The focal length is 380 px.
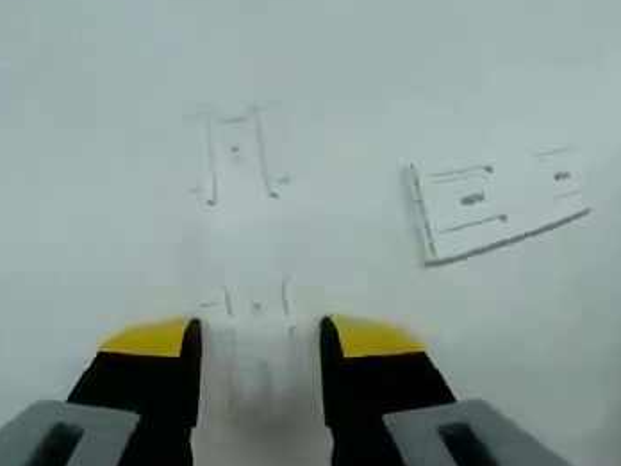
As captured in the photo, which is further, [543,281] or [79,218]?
[543,281]

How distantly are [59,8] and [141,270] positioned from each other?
0.150 m

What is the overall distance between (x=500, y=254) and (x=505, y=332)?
0.033 meters

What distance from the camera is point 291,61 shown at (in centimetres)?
15.0

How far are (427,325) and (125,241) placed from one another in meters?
0.117

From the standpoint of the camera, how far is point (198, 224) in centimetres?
13.2

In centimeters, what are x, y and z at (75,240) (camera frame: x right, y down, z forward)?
(-8.8, 0.6, 12.4)

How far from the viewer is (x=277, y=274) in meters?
0.133

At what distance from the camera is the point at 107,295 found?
0.122 m

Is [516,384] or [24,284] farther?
[516,384]

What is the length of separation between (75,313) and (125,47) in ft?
0.390

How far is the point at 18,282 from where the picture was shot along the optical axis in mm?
116

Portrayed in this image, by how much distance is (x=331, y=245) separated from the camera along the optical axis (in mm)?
138

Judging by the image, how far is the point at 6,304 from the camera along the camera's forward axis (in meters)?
0.114

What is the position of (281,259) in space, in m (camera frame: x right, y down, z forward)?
(-0.010, 0.010, 0.134)

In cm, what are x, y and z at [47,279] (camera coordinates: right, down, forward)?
(-9.9, 2.3, 11.9)

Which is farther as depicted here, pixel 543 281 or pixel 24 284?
pixel 543 281

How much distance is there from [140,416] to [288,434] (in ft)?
0.232

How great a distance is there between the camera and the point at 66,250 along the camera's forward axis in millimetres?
122

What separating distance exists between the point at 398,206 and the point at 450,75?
2.87 inches

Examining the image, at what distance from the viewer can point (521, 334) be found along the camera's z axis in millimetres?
141
